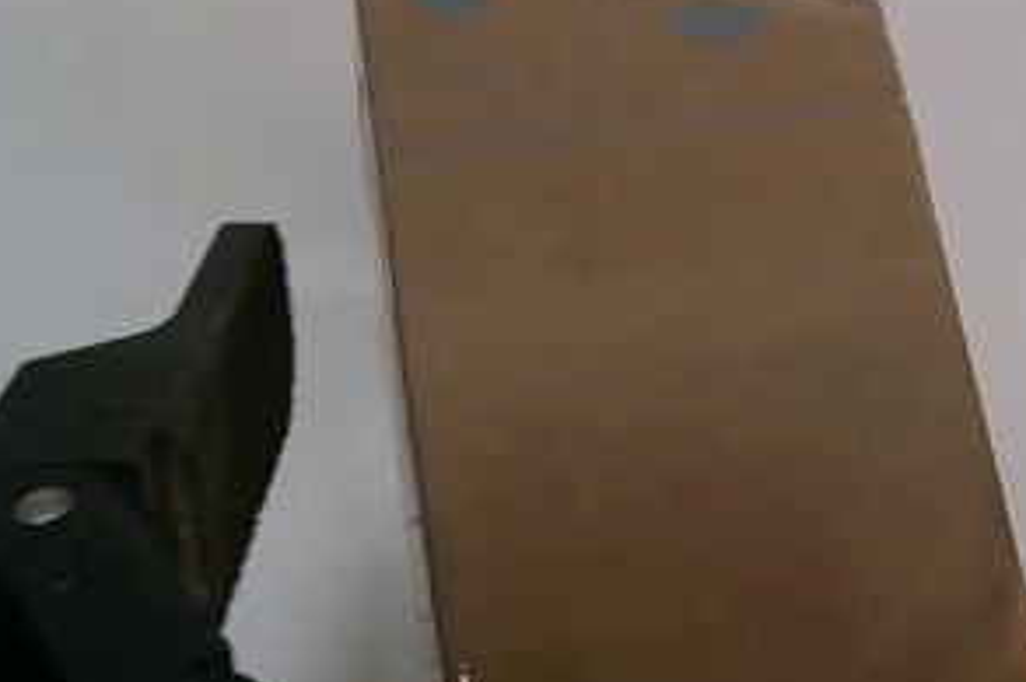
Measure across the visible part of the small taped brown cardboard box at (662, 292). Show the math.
Physical size: about 5.9 cm
Endpoints: (397, 327), (942, 256)
Size in the image = sqrt((942 - 397)^2 + (327 - 256)^2) = 550 px
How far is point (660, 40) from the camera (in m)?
0.172
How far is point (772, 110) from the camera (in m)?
0.170
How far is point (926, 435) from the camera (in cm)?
15.8
